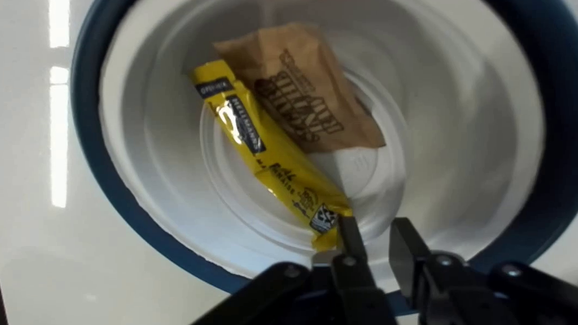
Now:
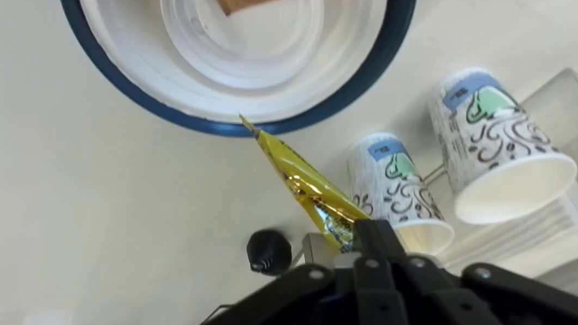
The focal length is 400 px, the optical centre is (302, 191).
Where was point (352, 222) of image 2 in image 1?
moved
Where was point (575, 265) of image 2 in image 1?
out of view
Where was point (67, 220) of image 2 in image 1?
out of view
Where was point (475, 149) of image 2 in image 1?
out of view
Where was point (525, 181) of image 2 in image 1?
out of view
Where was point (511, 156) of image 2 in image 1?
out of view
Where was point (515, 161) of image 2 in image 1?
out of view
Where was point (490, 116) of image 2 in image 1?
out of view
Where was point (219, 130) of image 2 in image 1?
hidden
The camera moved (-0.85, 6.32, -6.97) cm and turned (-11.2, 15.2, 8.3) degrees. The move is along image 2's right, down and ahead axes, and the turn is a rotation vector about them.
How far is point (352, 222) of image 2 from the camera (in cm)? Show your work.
Same point in image 1: it moved, so can't triangulate
Depth ≈ 16.9 cm
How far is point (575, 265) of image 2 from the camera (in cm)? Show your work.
Same point in image 1: out of view, so can't triangulate
Depth ≈ 42.1 cm
